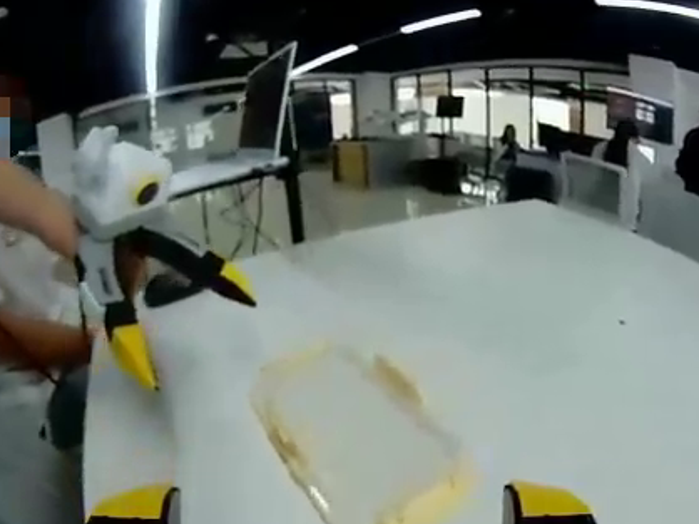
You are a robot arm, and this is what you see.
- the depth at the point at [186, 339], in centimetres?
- 37.6 centimetres
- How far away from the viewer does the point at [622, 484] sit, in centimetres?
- 16.2 centimetres
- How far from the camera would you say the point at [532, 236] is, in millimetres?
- 674 millimetres
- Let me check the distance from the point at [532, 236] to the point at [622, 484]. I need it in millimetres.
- 583 millimetres
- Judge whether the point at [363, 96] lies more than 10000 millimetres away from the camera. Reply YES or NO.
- NO
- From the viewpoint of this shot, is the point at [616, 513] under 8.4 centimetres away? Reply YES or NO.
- NO
